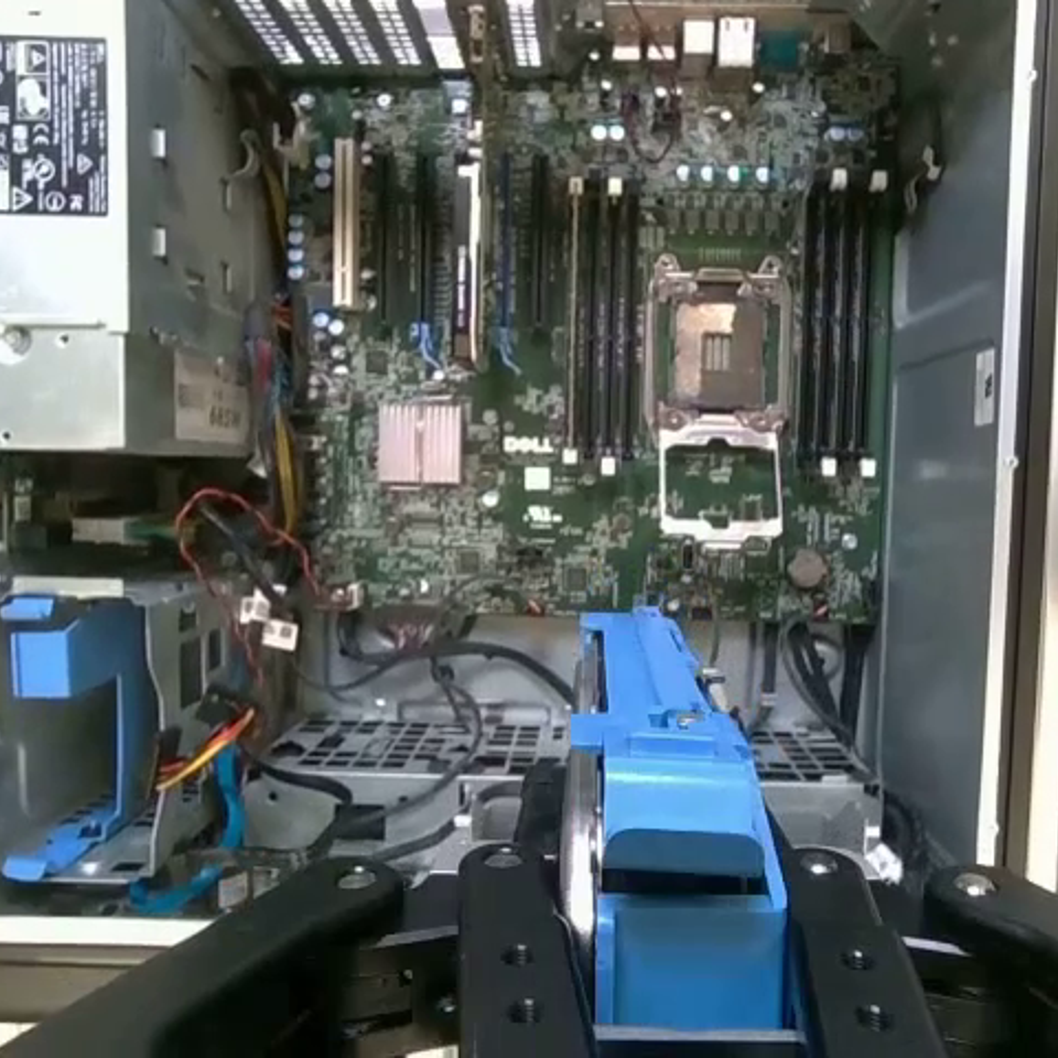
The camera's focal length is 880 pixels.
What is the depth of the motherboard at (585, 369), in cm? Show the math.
Real size ≈ 29.3 cm
Endpoints: (580, 610), (593, 52)
Size in the image = √((593 − 580)² + (610 − 52)²) = 558 px
Depth = focal length × real size / size in the image = 880 × 29.3 / 558 = 46.2 cm
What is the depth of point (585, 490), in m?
0.473
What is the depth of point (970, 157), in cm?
37.0
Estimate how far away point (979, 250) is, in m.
0.359
